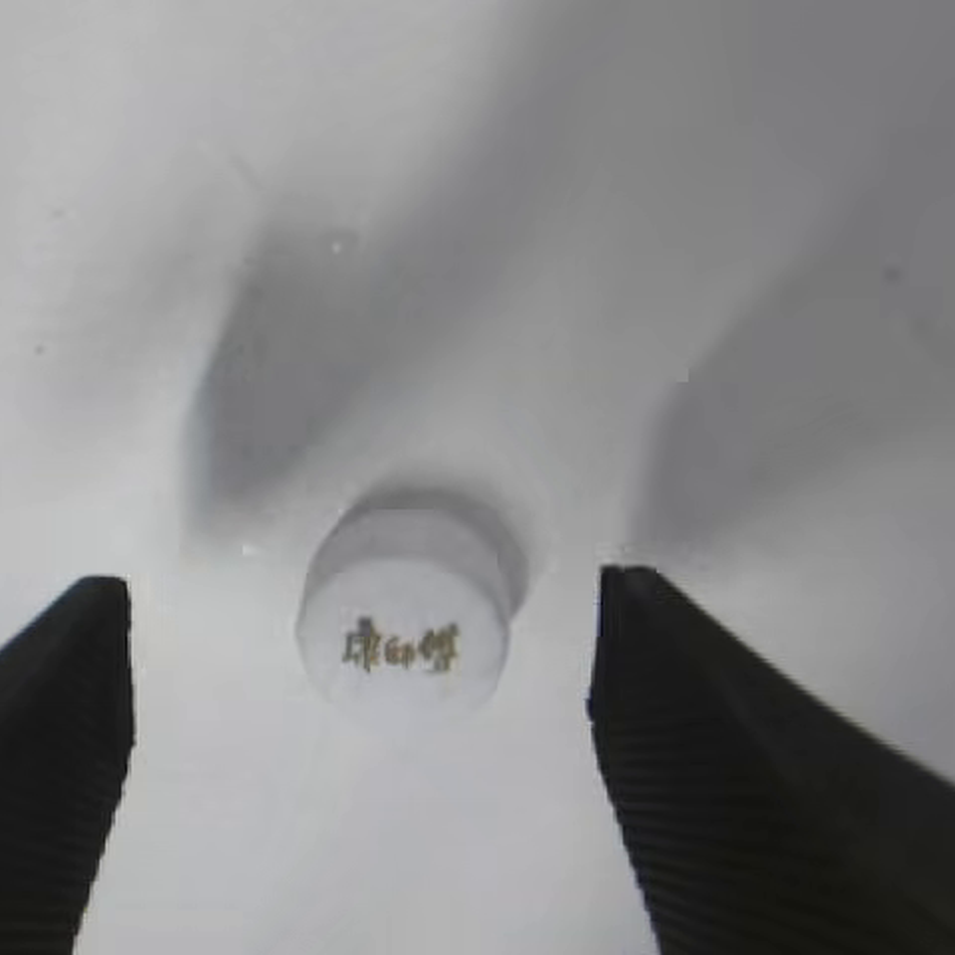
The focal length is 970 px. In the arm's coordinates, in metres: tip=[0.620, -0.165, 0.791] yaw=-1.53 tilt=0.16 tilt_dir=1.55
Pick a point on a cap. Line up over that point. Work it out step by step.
Cap: pixel (404, 629)
Where the gripper would land: (373, 610)
Gap right in the picture ≈ 0.004 m
Gap up in the picture ≈ -0.002 m
Picture right, in the arm's axes = (cos(yaw), sin(yaw)) = (cos(-1.53), sin(-1.53)) = (0.041, -0.999)
Picture up, in the arm's axes = (-sin(yaw), cos(yaw)) = (0.999, 0.041)
Move = gap right × picture right + gap up × picture up = 0.004 × (0.041, -0.999) + (-0.002) × (0.999, 0.041) = (-0.002, -0.004) m
Target = tip + move = (0.620, -0.165) + (-0.002, -0.004) = (0.618, -0.169) m
Length of the move = √((-0.002)² + (-0.004)²) = 0.004 m
Lined up to begin with (within 0.02 m)? 0.004 < 0.02, so yes
